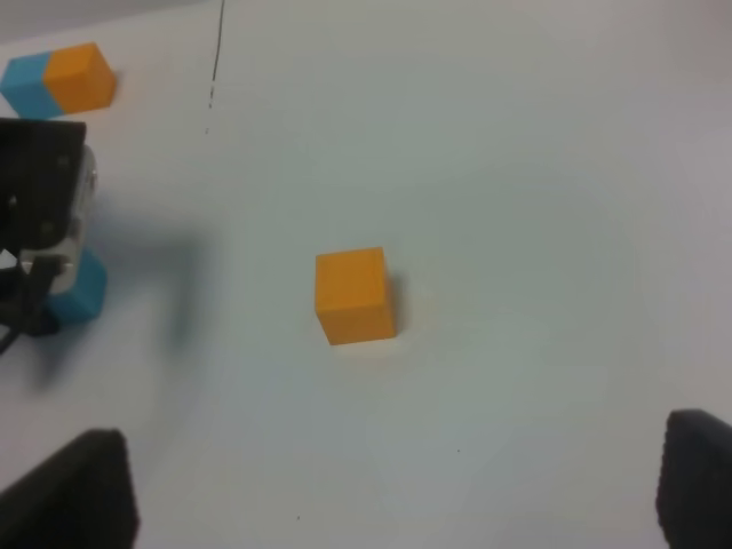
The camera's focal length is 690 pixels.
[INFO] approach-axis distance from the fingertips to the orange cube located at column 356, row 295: 20.4 cm
